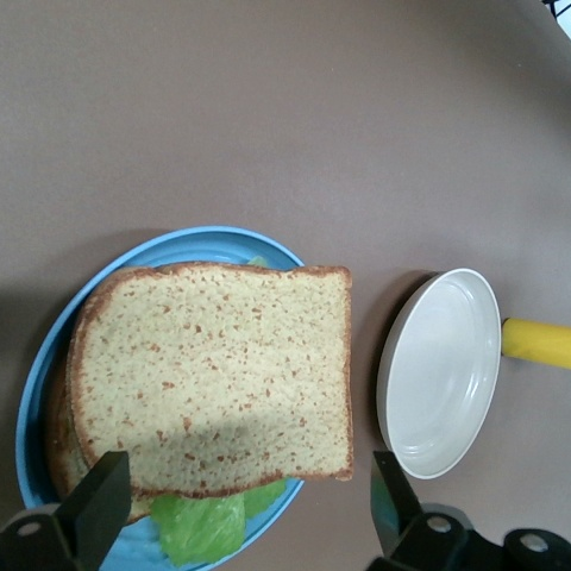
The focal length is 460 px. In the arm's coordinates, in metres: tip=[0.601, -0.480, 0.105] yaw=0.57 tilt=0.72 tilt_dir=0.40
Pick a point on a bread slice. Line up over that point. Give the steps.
Bread slice: pixel (208, 369)
Spot straight below the gripper: (169, 408)
Error right in the picture: about 0.021 m
Error up in the picture: about 0.014 m
Picture right, in the arm's axes = (cos(yaw), sin(yaw)) = (cos(0.57), sin(0.57)) = (0.842, 0.540)
Picture up, in the arm's axes = (-sin(yaw), cos(yaw)) = (-0.540, 0.842)
Move = error right * picture right + error up * picture up = 0.021 * (0.842, 0.540) + 0.014 * (-0.540, 0.842) = (0.010, 0.023) m
Goal = tip + move = (0.601, -0.480) + (0.010, 0.023) = (0.611, -0.457) m
Distance to move = sqrt(0.010^2 + 0.023^2) = 0.025 m
Already lined up (within 0.02 m)? 0.025 >= 0.02, so no
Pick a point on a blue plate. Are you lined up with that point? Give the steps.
Blue plate: pixel (230, 244)
Spot straight below the gripper: (169, 408)
Error right in the picture: about 0.063 m
Error up in the picture: about 0.067 m
Picture right, in the arm's axes = (cos(yaw), sin(yaw)) = (cos(0.57), sin(0.57)) = (0.842, 0.540)
Picture up, in the arm's axes = (-sin(yaw), cos(yaw)) = (-0.540, 0.842)
Move = error right * picture right + error up * picture up = 0.063 * (0.842, 0.540) + 0.067 * (-0.540, 0.842) = (0.017, 0.090) m
Goal = tip + move = (0.601, -0.480) + (0.017, 0.090) = (0.618, -0.390) m
Distance to move = sqrt(0.017^2 + 0.090^2) = 0.092 m
Lined up (within 0.02 m)? 0.092 >= 0.02, so no
